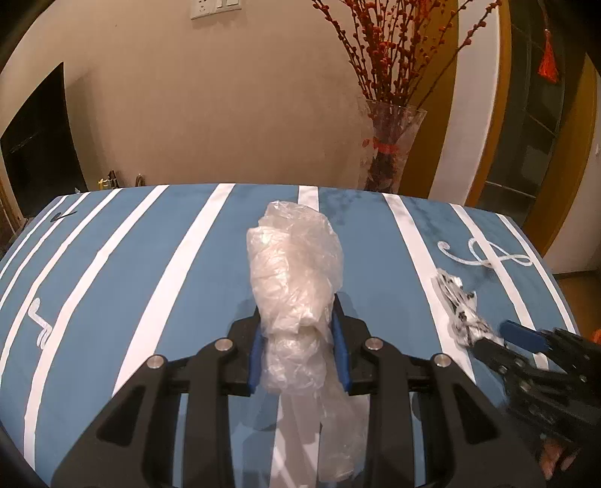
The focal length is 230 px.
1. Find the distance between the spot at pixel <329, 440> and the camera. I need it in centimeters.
The spot at pixel <329, 440> sits about 10.7 cm away.
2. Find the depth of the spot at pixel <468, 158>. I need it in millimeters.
Close to 636 mm.
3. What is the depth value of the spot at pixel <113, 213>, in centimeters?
Roughly 29.4 cm.
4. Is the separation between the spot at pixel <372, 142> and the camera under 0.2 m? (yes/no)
no
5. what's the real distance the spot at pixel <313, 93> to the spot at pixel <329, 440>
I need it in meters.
Around 0.749 m.
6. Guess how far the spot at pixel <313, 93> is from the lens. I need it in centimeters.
Approximately 58.2 cm.
